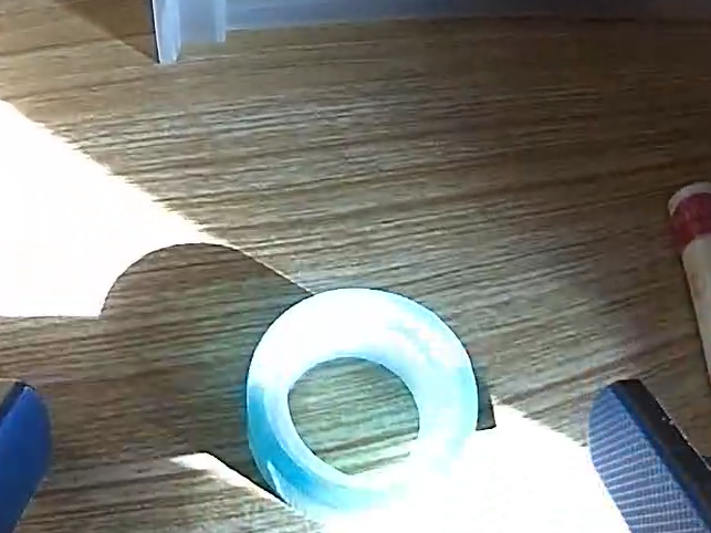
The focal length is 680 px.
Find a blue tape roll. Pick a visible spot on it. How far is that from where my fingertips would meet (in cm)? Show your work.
Where the fingertips would meet: pixel (319, 377), depth ~ 13.1 cm
Blue tape roll: pixel (384, 328), depth ~ 12.0 cm
Ahead = object depth - fingertip depth = 12.0 - 13.1 = -1.1 cm
Right of the fingertips ~ 1.2 cm
Down from the fingertips ~ -1.2 cm
Total distance = sqrt(ahead**2 + right**2 + down**2) = sqrt((-1.1)**2 + 1.2**2 + (-1.2)**2) = 2.0 cm
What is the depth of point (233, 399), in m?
0.12
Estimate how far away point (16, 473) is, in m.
0.09
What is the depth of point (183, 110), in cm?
16.1
